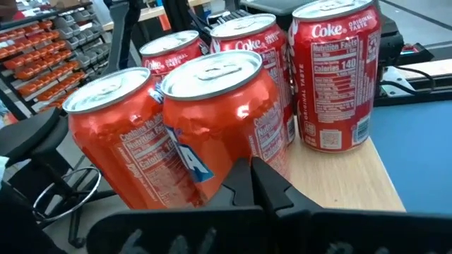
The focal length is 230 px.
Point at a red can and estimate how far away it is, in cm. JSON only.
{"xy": [223, 113], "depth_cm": 10.1}
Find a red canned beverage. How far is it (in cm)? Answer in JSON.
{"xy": [335, 32], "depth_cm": 14.8}
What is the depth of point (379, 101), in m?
0.473
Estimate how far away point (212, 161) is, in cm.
11.3
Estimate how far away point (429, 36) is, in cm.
252.9
